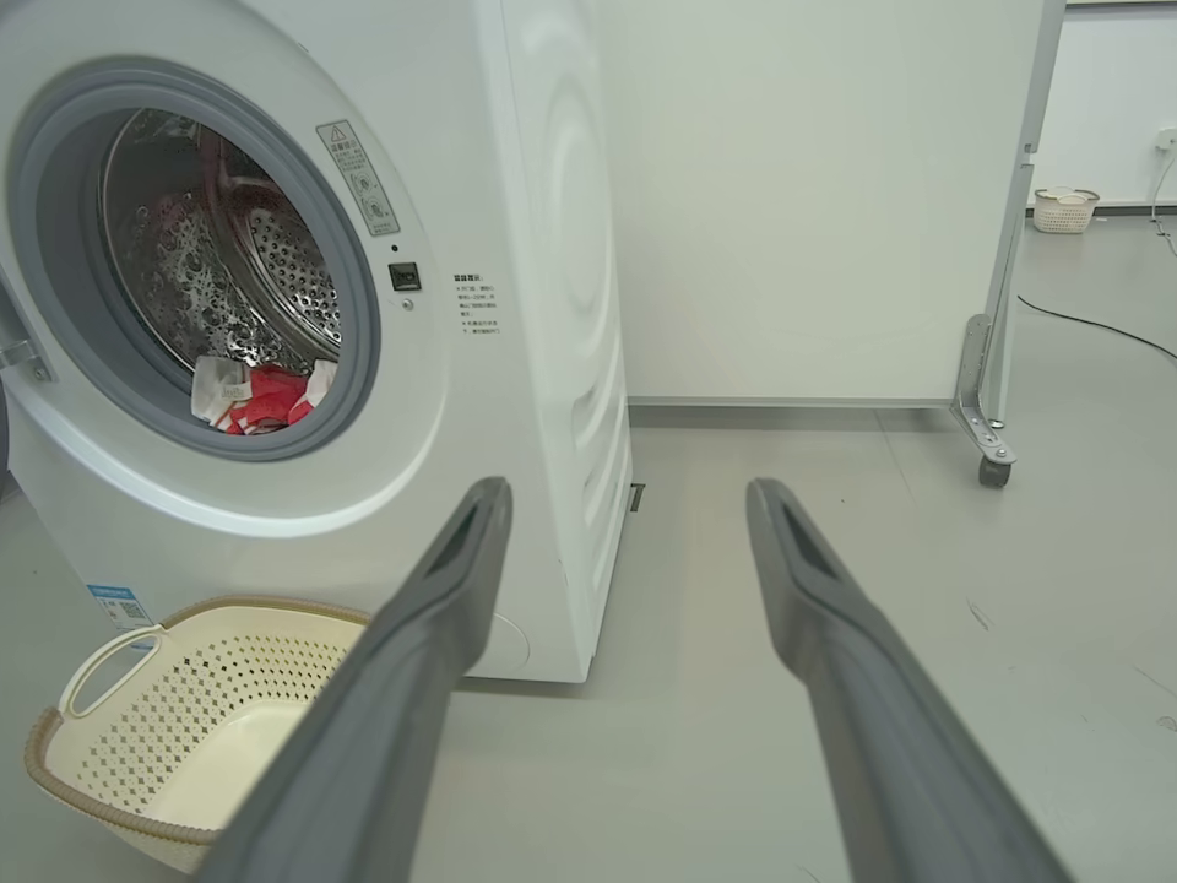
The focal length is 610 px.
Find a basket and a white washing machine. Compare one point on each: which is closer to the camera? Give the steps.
Basket: at (150, 758), depth ~ 54.0 cm
White washing machine: at (341, 206), depth ~ 41.2 cm
Compare the depths: 41.2 < 54.0
Answer: white washing machine
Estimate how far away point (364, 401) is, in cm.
48.9
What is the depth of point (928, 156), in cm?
80.2
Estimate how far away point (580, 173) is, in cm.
58.1
